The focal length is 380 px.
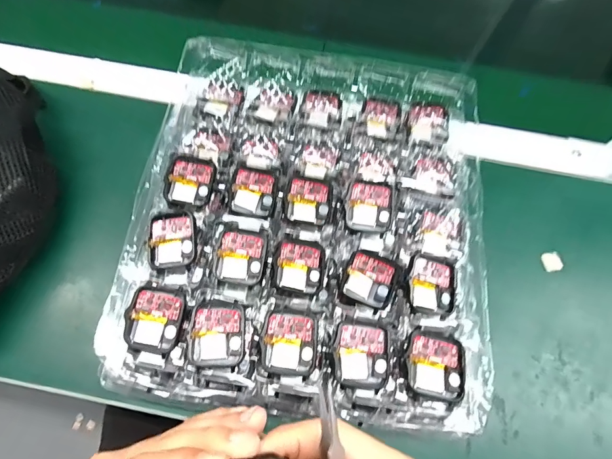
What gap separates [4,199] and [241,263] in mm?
198

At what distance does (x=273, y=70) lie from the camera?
1.125 feet

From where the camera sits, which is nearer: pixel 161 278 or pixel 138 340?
pixel 138 340

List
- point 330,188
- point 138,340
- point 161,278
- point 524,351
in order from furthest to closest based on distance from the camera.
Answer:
point 524,351
point 330,188
point 161,278
point 138,340

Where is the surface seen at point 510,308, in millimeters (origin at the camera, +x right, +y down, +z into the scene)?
(185, 72, 362)

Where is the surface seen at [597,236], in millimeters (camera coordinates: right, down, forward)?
(286, 7, 396)

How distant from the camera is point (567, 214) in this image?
41.3cm

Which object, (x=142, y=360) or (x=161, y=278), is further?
(x=161, y=278)

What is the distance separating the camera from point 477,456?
30.7 centimetres

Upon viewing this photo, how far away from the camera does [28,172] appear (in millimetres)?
296

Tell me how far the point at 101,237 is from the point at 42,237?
0.192 feet

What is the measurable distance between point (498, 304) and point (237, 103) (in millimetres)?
305

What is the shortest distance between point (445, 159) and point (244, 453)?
275 mm

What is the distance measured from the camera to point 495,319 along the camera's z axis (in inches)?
14.08

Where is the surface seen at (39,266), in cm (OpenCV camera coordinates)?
(-24.1, 3.3, 31.9)

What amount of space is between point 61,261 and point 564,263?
0.48 metres

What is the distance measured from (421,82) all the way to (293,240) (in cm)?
19.5

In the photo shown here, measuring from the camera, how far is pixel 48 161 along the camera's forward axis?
320mm

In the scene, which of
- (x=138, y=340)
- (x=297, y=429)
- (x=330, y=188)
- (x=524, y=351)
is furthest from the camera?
(x=524, y=351)

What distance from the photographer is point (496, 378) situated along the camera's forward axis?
1.098ft

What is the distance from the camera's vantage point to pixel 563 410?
327 mm

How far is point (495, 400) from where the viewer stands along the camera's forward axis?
32.7 centimetres

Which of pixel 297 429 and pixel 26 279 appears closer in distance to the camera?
pixel 297 429
